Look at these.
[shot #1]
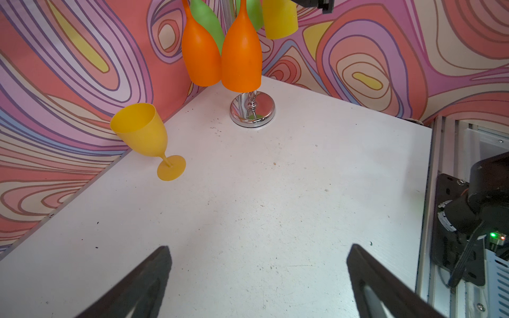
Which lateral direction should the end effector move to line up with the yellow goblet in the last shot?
Left

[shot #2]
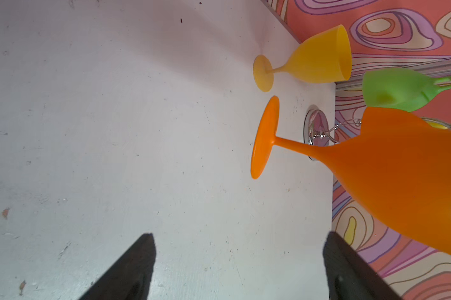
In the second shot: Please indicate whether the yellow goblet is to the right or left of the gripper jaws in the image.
Right

